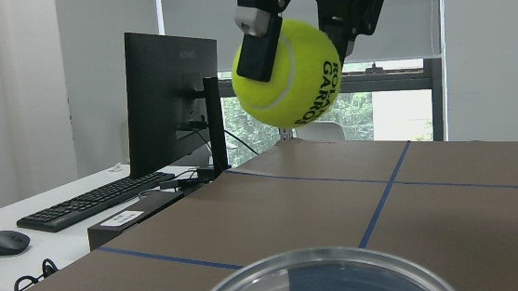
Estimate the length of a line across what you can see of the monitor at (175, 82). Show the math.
Physical size ~ 30.9 cm
Edges: (173, 36), (179, 158)
Size in pixels = sqrt((179 - 173)**2 + (158 - 36)**2) = 122 px
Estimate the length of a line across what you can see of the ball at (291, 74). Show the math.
Physical size ~ 7.0 cm
Edges: (243, 106), (334, 47)
Size in pixels = sqrt((334 - 243)**2 + (106 - 47)**2) = 108 px
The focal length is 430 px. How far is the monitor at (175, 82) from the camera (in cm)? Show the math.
Depth = focal length * physical size / size in pixels = 430 * 30.9 / 122 = 108.9 cm
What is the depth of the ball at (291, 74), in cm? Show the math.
Depth = focal length * physical size / size in pixels = 430 * 7.0 / 108 = 27.9 cm
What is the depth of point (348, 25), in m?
0.315
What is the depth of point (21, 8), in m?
2.056
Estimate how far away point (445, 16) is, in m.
2.268
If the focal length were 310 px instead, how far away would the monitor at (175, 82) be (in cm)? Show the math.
Depth = focal length * physical size / size in pixels = 310 * 30.9 / 122 = 78.5 cm
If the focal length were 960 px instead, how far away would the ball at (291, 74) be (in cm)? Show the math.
Depth = focal length * physical size / size in pixels = 960 * 7.0 / 108 = 62.2 cm
